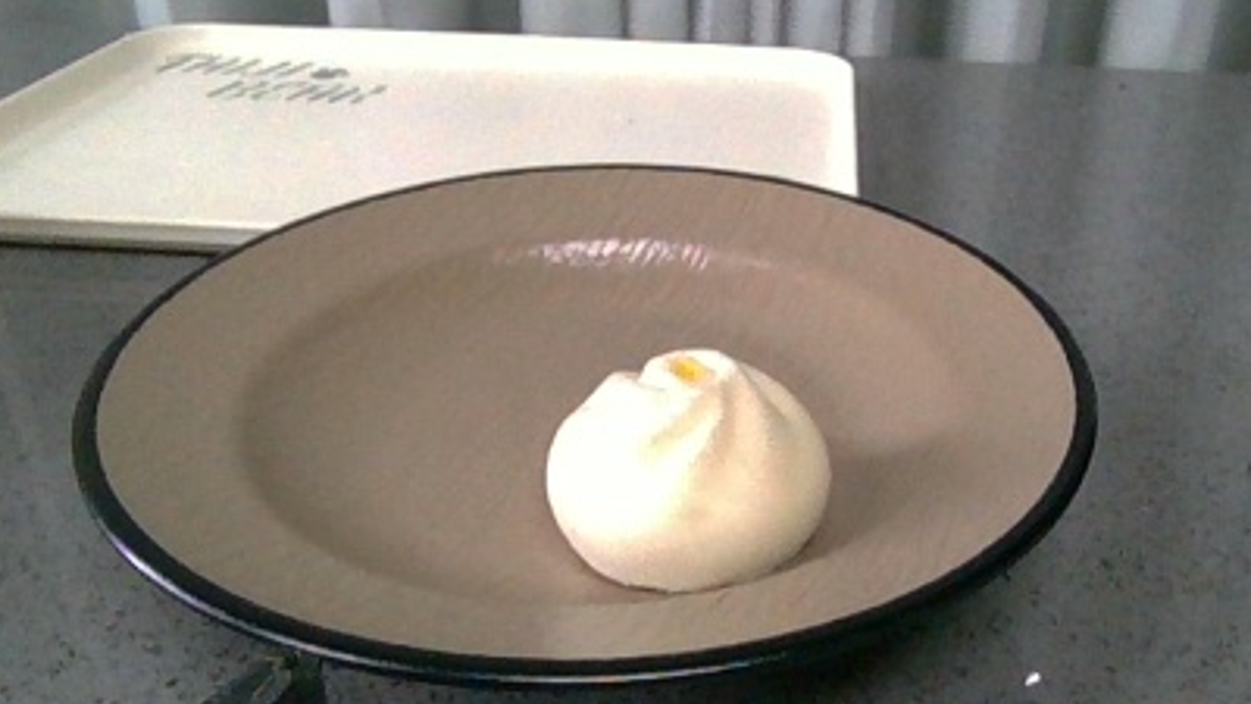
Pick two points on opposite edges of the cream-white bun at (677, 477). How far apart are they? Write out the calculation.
Physical size ≈ 5.7 cm
Edges: (553, 519), (820, 430)
Size in pixels = sqrt((820 - 553)^2 + (519 - 430)^2) = 281 px
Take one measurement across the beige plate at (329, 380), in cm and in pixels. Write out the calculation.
Physical size ≈ 21.3 cm
Edges: (73, 425), (1096, 425)
Size in pixels = 1096 - 73 = 1023 px
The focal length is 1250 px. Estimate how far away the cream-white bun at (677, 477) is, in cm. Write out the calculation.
Distance = focal length * physical size / size in pixels = 1250 * 5.7 / 281 = 25.4 cm
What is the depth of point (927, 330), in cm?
32.3
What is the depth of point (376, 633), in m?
0.205
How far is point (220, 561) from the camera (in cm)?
22.3
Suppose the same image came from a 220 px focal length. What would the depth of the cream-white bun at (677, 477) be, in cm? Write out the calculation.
Distance = focal length * physical size / size in pixels = 220 * 5.7 / 281 = 4.5 cm
